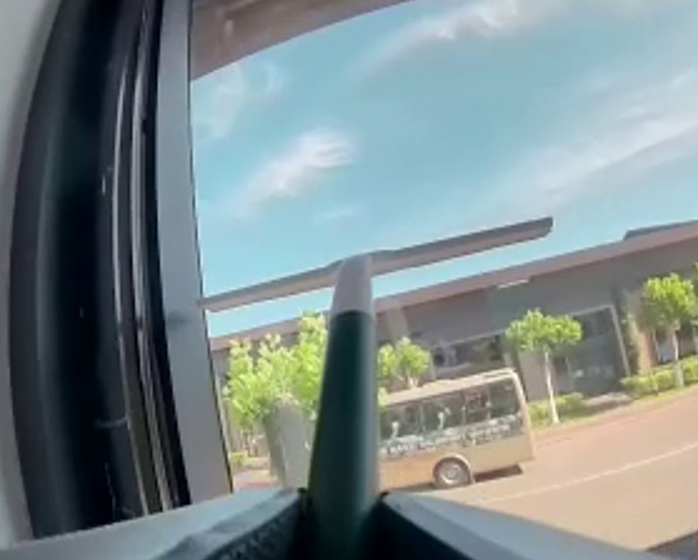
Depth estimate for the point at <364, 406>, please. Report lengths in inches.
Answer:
4.5 inches.
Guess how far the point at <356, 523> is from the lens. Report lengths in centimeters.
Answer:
9.2 centimeters.
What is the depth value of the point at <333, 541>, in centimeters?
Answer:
8.9 centimeters.
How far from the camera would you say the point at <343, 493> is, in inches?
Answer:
3.8 inches.
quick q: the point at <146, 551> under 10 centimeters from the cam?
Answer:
Yes.
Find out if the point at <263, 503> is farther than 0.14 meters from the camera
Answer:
No.
